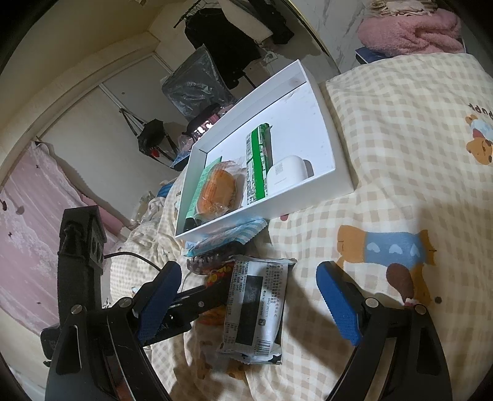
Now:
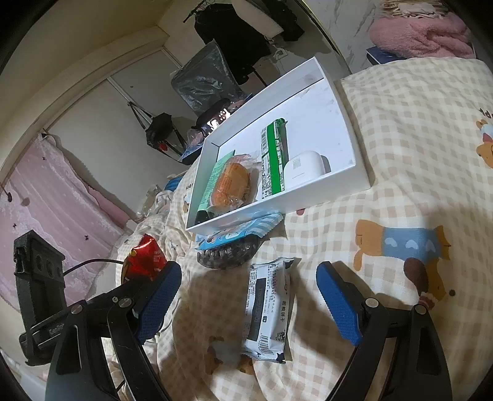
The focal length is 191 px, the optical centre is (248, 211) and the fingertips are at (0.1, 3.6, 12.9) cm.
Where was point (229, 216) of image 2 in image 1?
[215, 223]
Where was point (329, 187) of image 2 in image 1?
[311, 191]
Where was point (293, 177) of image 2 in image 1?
[275, 183]
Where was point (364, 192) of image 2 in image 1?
[347, 196]
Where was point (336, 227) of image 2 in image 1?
[318, 233]
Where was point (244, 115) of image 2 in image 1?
[231, 121]
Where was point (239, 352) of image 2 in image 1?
[228, 356]
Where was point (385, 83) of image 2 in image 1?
[370, 82]
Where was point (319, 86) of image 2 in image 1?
[303, 89]
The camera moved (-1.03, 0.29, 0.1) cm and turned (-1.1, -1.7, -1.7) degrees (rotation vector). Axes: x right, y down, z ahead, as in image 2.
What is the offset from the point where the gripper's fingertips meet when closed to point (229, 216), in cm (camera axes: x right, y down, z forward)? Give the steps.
Same point in image 1: (215, 223)
Lens distortion: small
Corrected for the turn = (215, 223) rotated by (1.1, 1.7, 1.7) degrees = (221, 218)
Parallax in x = 221 - 229 = -8 px, too small to triangulate
Depth by eye ≈ 20.9 cm
Right of the camera = (x - centre x) × depth / focal length = (229 - 248) × 20.9 / 191 = -2.1 cm
Down from the camera = (y - centre y) × depth / focal length = (216 - 211) × 20.9 / 191 = 0.5 cm
Offset = (right, down, depth) - fingertips = (-2.1, 0.5, 20.9) - (0.1, 3.6, 12.9) = (-2.2, -3.1, 8.0) cm
If I closed now, would that point be between the fingertips? no
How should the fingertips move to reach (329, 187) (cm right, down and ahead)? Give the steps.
Same point in image 1: (311, 191)
Lens distortion: too large to triangulate
Depth by eye ≈ 13.3 cm
Right of the camera ≈ 6.1 cm
Down from the camera ≈ -1.8 cm
Offset = (right, down, depth) - fingertips = (6.1, -1.8, 13.3) - (0.1, 3.6, 12.9) = (6.0, -5.4, 0.4) cm
If I closed now, would that point be between the fingertips? no
